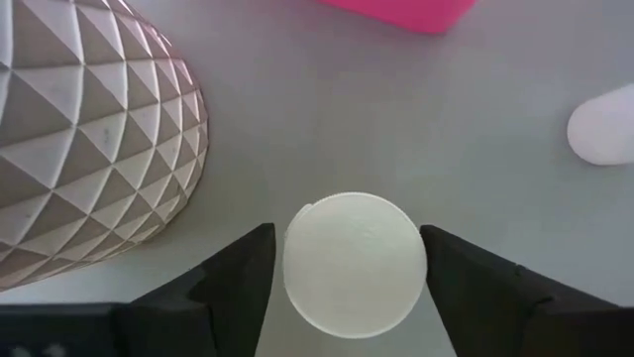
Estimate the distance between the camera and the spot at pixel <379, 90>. 16.2 cm
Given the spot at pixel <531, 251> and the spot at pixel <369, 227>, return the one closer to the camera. The spot at pixel <369, 227>
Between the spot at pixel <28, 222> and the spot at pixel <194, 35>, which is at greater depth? The spot at pixel <194, 35>
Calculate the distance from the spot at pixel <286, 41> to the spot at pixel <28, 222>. 13.2 cm
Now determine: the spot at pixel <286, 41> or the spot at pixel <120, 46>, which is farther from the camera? The spot at pixel <286, 41>
